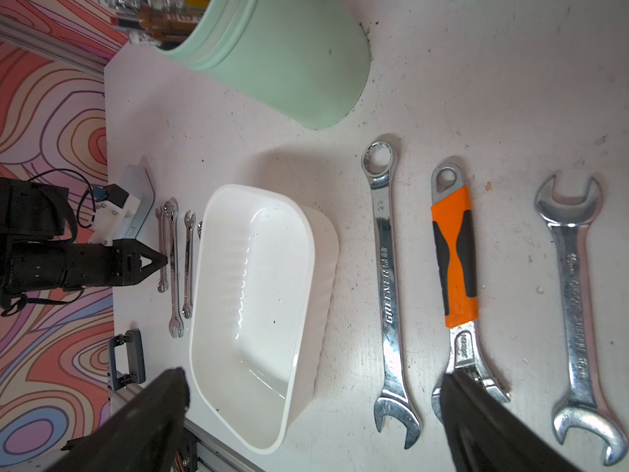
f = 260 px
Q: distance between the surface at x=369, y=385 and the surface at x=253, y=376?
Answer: 16.4 cm
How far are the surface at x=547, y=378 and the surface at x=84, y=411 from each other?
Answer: 90.2 cm
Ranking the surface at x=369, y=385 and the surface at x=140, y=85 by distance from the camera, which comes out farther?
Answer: the surface at x=140, y=85
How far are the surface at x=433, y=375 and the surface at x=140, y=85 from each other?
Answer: 70.2 cm
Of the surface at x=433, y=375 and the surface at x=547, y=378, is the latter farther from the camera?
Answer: no
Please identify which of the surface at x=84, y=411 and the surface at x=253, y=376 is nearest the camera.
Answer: the surface at x=253, y=376
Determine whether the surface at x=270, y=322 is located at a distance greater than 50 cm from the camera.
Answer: no
